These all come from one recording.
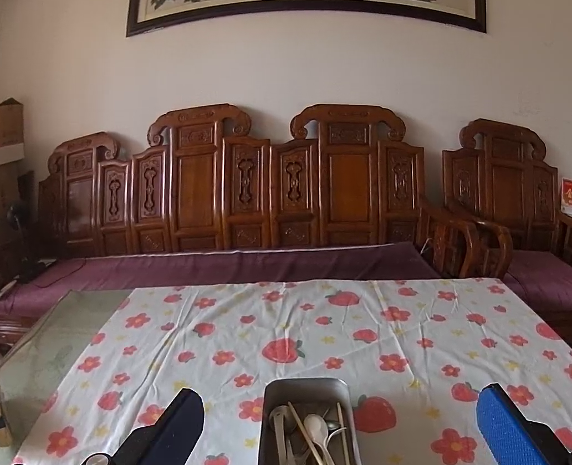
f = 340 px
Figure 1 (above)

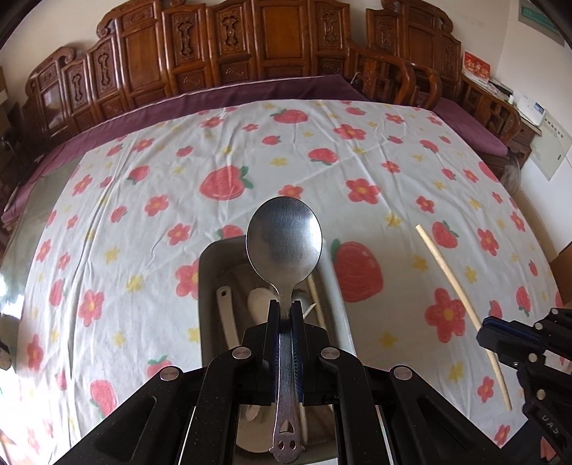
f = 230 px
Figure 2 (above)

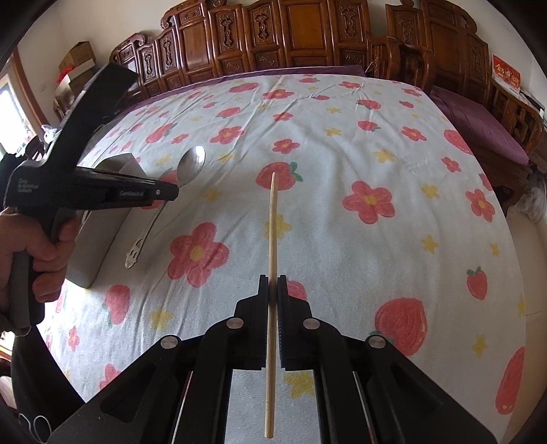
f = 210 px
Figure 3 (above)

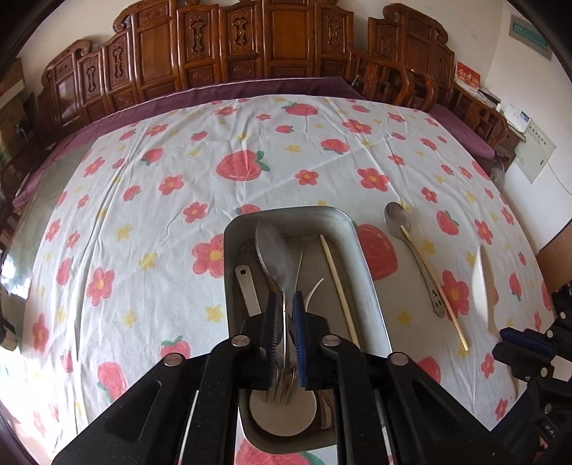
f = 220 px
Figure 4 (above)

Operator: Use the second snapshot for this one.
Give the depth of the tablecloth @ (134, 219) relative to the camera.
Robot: That's 1.0 feet.
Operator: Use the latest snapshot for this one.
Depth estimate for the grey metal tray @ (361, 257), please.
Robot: The camera is 0.6 feet from the grey metal tray @ (361, 257).
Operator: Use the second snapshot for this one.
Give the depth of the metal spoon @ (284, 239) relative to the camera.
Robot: Roughly 0.4 feet from the viewpoint.
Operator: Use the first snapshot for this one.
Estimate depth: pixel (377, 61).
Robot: Maybe 4.7 feet.
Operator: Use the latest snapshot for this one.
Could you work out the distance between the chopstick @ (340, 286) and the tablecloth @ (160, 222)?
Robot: Somewhere around 0.8 feet.
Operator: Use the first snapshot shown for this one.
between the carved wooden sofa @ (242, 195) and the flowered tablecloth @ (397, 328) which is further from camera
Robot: The carved wooden sofa, by depth.
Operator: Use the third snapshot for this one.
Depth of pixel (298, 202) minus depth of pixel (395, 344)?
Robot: The gap is 0.3 feet.
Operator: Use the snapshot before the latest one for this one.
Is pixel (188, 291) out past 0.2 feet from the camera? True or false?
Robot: true
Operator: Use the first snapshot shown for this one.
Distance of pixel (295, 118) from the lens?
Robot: 5.0 feet or so.
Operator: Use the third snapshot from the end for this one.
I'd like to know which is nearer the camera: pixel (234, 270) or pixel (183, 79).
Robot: pixel (234, 270)
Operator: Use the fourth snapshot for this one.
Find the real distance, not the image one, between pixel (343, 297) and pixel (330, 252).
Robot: I'd say 0.2 feet.
